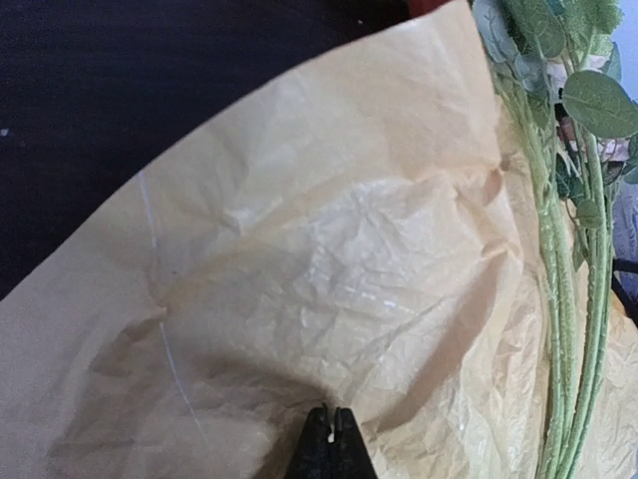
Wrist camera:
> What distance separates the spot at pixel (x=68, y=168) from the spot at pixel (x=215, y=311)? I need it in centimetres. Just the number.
5.7
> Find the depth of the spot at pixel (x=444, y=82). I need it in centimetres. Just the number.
13.0
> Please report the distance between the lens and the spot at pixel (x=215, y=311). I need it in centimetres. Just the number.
8.8
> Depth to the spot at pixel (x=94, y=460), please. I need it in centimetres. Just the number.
6.4
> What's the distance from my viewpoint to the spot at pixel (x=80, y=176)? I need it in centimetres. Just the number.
6.9
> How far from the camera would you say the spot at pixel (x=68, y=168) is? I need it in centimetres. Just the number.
6.8
